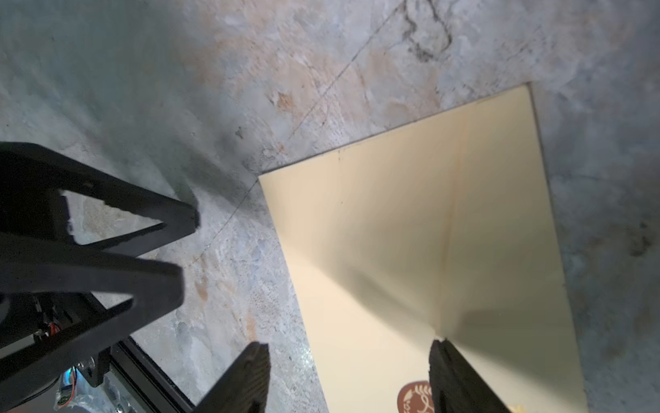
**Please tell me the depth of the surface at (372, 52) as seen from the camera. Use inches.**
Around 3.6 inches.

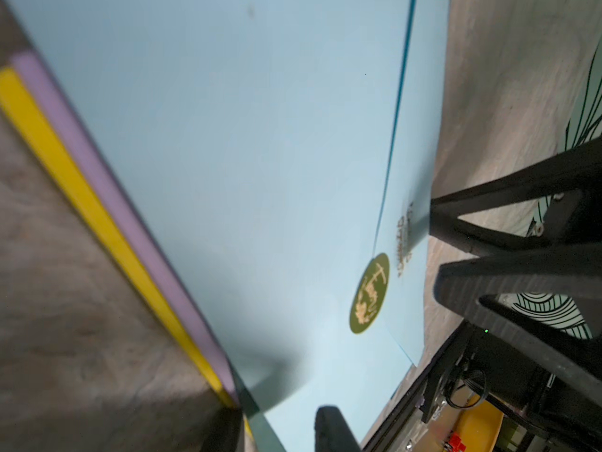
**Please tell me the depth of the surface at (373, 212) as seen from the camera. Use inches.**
Around 4.6 inches.

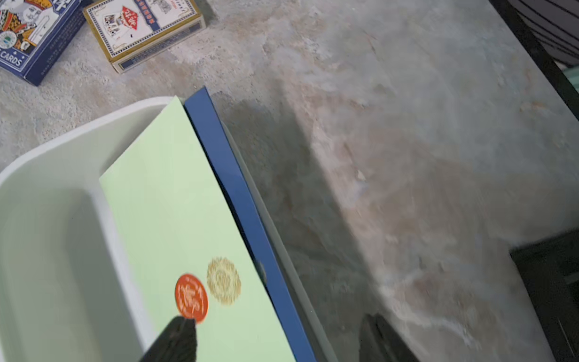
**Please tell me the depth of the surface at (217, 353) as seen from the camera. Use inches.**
Around 7.4 inches.

